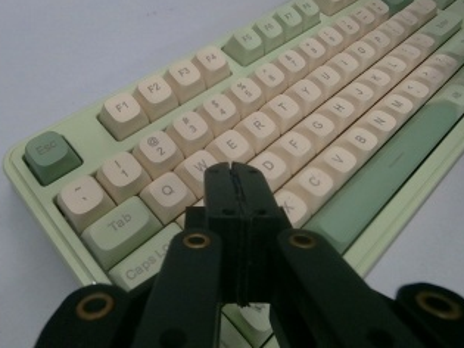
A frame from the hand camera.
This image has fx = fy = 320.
Of the long green space bar or the green Esc key located at (52, 155), which one would someone be wrong to call the one on the right in this photo?
a: the green Esc key b: the long green space bar
=> a
If a wiper moved rightward across the whole photo, which would it pass later, the long green space bar or the green Esc key located at (52, 155)?
a: the long green space bar b: the green Esc key
=> a
